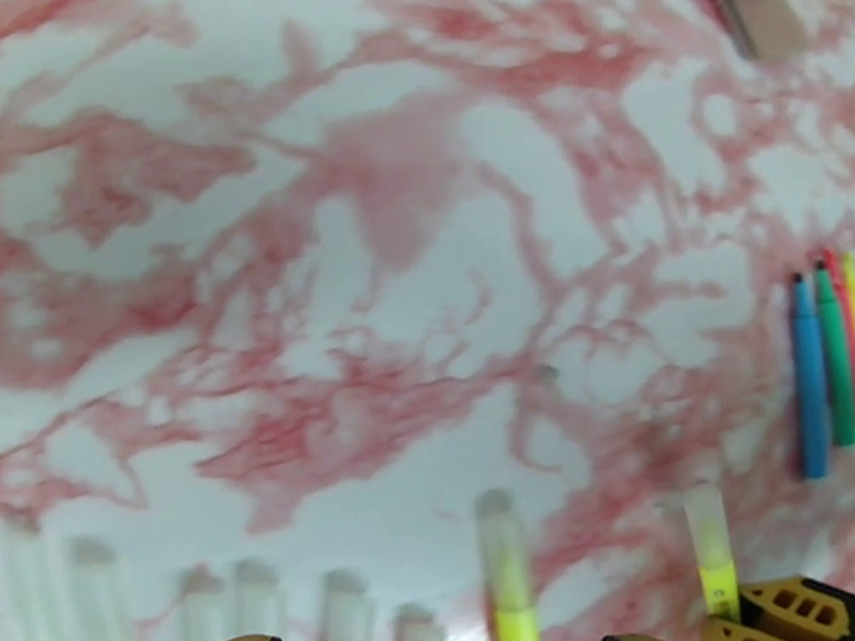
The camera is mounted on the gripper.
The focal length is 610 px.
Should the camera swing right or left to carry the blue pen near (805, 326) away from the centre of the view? Left
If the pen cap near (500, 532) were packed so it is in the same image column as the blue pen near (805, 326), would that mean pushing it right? Yes
